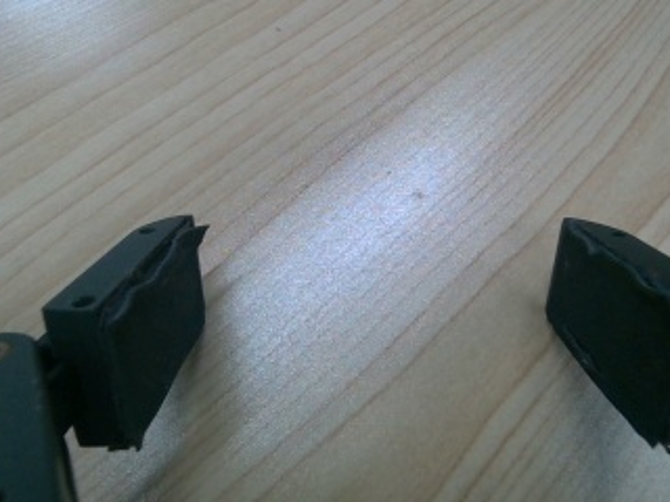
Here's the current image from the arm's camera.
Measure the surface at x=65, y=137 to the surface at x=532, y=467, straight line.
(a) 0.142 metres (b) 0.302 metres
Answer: (a)
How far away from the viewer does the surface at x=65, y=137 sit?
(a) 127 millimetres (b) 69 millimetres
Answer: (a)
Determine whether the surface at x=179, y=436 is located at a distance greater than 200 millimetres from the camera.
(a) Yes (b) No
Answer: (b)
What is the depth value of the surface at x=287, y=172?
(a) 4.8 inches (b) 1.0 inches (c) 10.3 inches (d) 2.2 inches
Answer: (a)
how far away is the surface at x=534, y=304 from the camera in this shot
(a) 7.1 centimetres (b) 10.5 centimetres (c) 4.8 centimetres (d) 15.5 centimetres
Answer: (b)
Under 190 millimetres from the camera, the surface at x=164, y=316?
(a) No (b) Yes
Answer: (b)
